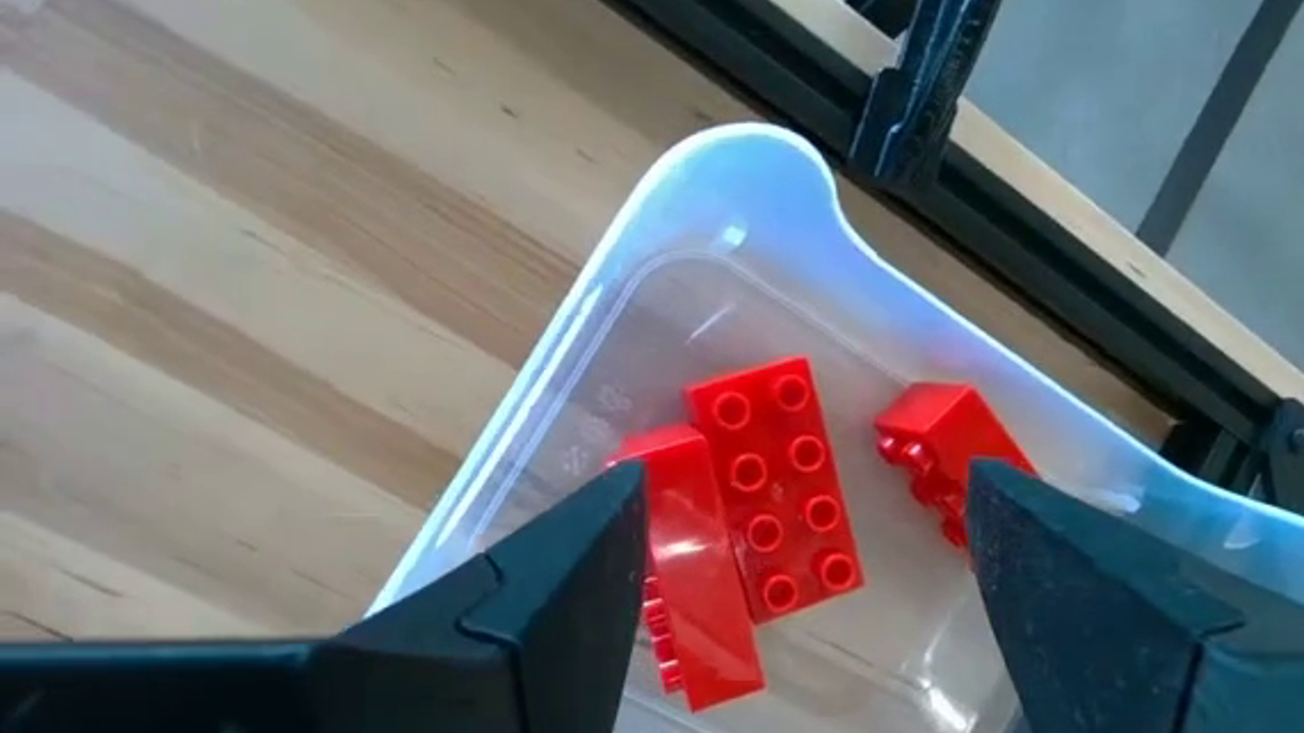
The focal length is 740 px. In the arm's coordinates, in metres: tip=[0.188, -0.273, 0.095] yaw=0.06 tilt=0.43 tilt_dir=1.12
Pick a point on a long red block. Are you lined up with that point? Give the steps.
Long red block: pixel (754, 407)
Where the gripper would land: (720, 443)
Error right in the picture ≈ 0.010 m
Error up in the picture ≈ 0.008 m
Picture right, in the arm's axes = (cos(yaw), sin(yaw)) = (cos(0.06), sin(0.06)) = (0.998, 0.060)
Picture up, in the arm's axes = (-sin(yaw), cos(yaw)) = (-0.060, 0.998)
Move = error right × picture right + error up × picture up = 0.010 × (0.998, 0.060) + 0.008 × (-0.060, 0.998) = (0.010, 0.009) m
Goal = tip + move = (0.188, -0.273) + (0.010, 0.009) = (0.198, -0.264) m
Length of the move = √(0.010² + 0.009²) = 0.013 m
Lined up (within 0.02 m)? 0.013 < 0.02, so yes
